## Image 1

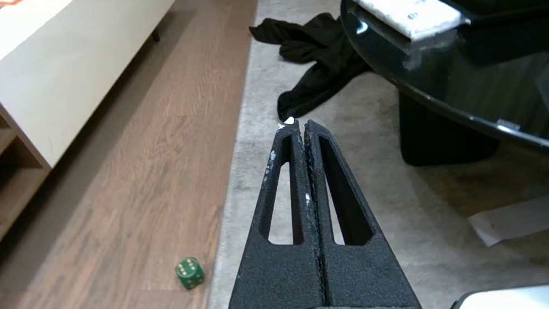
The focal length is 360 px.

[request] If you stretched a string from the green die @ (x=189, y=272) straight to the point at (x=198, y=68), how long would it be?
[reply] Around 915 millimeters
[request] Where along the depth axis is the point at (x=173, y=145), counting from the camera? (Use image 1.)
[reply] Around 1131 millimeters
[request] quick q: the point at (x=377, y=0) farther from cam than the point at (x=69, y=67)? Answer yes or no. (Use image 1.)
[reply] No
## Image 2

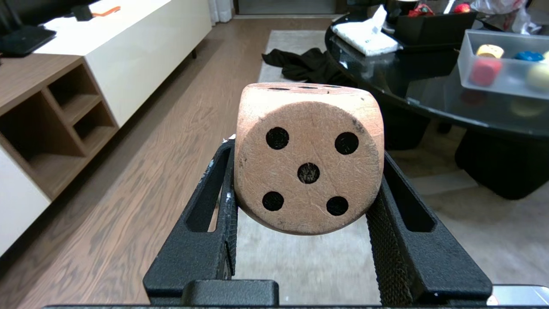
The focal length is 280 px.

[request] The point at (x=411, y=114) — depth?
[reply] Around 949 millimeters
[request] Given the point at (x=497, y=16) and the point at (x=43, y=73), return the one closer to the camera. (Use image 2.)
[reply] The point at (x=43, y=73)
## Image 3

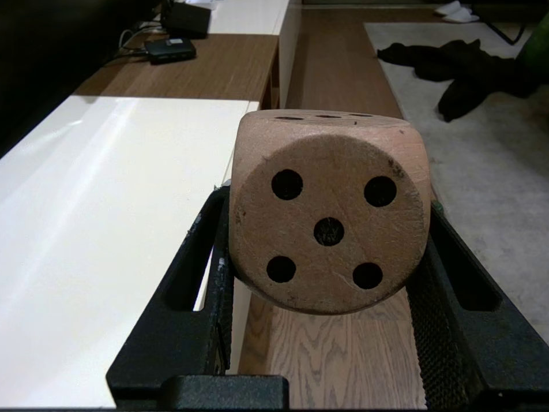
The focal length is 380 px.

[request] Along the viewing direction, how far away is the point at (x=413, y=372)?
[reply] Around 725 millimeters
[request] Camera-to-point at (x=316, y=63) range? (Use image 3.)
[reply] Around 1848 millimeters
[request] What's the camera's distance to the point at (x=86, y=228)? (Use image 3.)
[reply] Around 460 millimeters
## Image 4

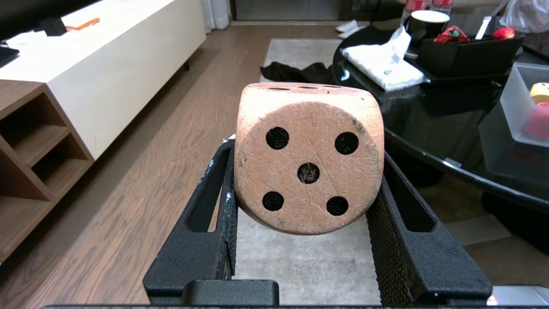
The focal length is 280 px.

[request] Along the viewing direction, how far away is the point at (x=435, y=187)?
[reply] Around 939 millimeters
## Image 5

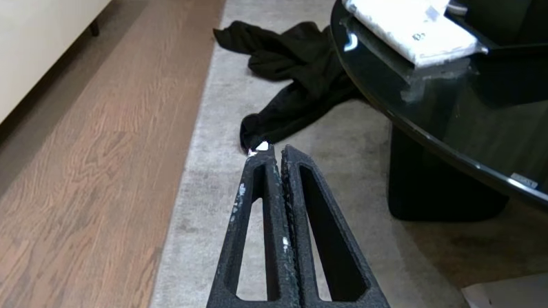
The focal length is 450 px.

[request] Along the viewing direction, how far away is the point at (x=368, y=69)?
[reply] Around 646 millimeters
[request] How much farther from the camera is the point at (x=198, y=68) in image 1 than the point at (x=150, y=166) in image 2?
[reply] 363 millimeters
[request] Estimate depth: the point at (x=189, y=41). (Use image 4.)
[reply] Around 1547 millimeters
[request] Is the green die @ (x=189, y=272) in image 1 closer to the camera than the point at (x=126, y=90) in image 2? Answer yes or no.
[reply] Yes
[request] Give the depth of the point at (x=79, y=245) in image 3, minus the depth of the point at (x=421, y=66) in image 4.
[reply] -246 millimeters
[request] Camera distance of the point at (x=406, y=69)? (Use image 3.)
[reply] Around 1756 millimeters
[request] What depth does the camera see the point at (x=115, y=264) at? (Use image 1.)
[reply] Around 848 millimeters
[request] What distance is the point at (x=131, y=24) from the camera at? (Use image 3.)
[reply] Around 1012 millimeters
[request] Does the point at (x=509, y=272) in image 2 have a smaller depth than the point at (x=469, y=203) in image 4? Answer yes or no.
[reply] Yes
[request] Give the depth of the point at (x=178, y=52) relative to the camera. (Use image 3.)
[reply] Around 801 millimeters
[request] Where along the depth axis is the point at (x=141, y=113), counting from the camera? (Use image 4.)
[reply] Around 1355 millimeters
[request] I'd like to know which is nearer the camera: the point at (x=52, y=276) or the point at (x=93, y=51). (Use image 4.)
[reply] The point at (x=52, y=276)
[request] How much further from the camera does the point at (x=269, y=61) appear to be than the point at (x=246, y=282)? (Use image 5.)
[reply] Around 564 millimeters
